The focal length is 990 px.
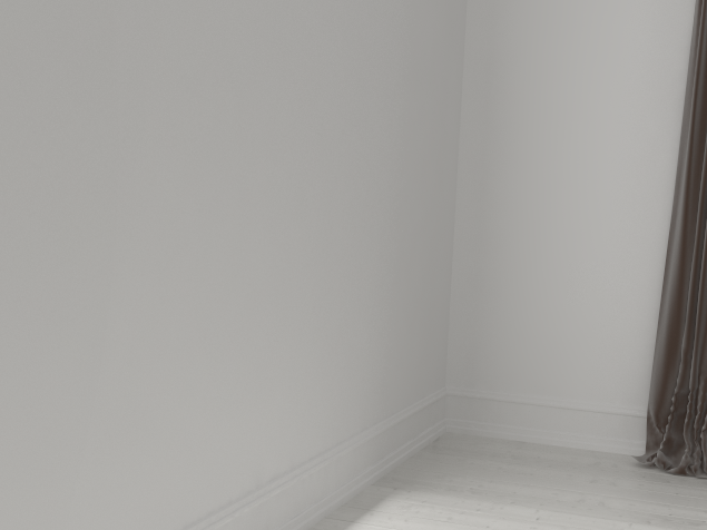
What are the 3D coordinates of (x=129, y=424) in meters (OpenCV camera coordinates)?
(-0.50, 0.36, 2.25)

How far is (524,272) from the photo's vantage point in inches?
175

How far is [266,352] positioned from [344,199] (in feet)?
2.27

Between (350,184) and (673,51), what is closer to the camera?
(350,184)

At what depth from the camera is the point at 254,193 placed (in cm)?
272

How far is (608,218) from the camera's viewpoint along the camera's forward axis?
4.30 meters

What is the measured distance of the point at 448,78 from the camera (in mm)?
4314

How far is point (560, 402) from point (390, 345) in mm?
1018

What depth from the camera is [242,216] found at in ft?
8.75

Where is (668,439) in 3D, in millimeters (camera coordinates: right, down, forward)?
(1332, 738, 4088)

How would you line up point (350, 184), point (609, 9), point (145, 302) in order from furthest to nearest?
point (609, 9) → point (350, 184) → point (145, 302)

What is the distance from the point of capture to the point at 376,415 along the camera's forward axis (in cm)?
376

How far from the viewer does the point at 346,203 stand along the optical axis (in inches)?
131

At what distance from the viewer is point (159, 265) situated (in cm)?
232

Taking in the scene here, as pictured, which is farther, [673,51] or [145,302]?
[673,51]

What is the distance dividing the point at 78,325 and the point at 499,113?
283cm

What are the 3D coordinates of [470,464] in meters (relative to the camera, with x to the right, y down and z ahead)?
(0.48, 0.82, 4.03)

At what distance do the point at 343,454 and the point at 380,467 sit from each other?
399 millimetres

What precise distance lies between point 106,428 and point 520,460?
2360mm

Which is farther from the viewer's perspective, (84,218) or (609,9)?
(609,9)

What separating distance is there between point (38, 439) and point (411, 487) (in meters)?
1.96

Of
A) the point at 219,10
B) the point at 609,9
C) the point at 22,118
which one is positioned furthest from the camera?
the point at 609,9

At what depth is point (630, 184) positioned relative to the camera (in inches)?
168
